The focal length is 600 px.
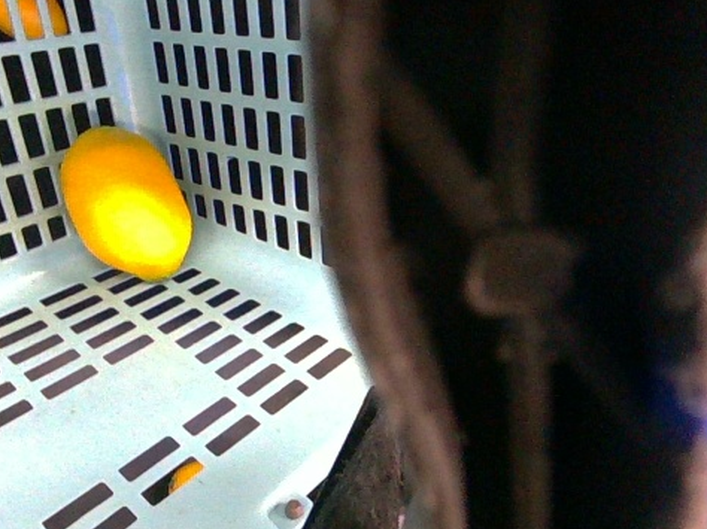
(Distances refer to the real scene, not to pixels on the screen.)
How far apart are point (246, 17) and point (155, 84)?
81 mm

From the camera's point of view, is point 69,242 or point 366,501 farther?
point 69,242

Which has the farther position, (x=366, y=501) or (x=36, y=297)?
(x=36, y=297)

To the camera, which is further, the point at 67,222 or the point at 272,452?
the point at 67,222

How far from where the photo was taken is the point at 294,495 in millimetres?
208

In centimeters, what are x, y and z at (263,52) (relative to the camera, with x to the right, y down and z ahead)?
(-4.1, -9.6, 27.1)

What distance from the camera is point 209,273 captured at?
0.331m

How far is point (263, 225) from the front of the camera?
12.53 inches

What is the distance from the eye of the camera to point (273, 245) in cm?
31.9

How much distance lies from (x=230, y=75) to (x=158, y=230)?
88 millimetres

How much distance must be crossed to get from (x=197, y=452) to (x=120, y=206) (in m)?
0.140

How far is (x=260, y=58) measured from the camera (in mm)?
273

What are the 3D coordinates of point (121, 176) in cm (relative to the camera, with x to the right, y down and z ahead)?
(-11.9, -4.5, 30.4)

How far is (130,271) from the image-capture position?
1.039 feet

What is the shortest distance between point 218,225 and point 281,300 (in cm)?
6.5

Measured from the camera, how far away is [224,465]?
0.724 feet

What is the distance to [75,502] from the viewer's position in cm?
21.0

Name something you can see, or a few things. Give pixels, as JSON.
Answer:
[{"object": "brown handle", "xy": [533, 255]}]
